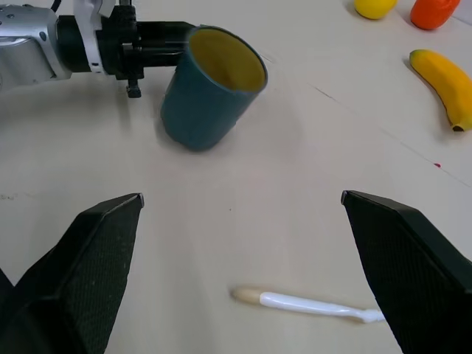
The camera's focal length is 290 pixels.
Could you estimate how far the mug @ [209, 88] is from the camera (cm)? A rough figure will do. 23 cm.
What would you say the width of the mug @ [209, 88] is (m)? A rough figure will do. 0.07 m.
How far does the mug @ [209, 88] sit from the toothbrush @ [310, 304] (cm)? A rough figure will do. 21 cm.
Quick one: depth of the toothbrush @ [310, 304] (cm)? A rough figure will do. 26 cm.
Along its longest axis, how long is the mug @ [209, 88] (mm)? 116 mm.
